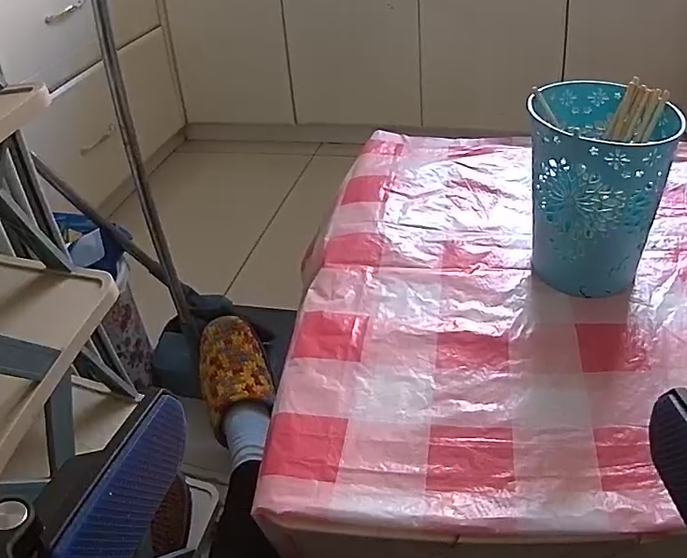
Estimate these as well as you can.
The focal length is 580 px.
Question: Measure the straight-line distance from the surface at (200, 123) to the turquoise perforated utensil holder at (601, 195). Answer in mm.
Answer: 1536

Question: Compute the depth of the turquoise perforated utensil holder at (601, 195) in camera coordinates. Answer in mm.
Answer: 402

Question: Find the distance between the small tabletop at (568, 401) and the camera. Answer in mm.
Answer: 390

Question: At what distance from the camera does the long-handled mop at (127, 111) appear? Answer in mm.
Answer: 645

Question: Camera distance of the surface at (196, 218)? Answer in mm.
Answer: 1446

